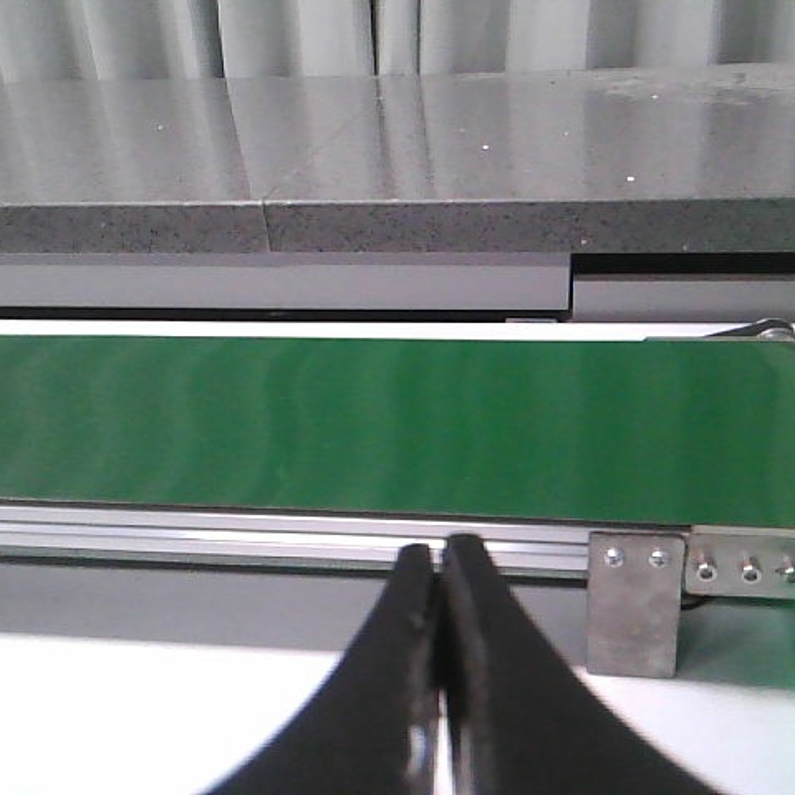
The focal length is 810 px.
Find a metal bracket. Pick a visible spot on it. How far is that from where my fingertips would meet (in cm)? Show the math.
Where the fingertips would meet: at (450, 600), depth ≈ 11.7 cm
Metal bracket: at (635, 567), depth ≈ 28.4 cm
Forward = object depth − fingertip depth = 28.4 − 11.7 = 16.7 cm
Right of the fingertips ≈ 6.6 cm
Down from the fingertips ≈ 3.3 cm
Straight-line distance = √(forward² + right² + down²) = √(16.7² + 6.6² + 3.3²) = 18.3 cm
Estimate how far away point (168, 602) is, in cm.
36.1
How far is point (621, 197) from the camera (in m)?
0.524
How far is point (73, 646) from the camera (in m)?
0.341
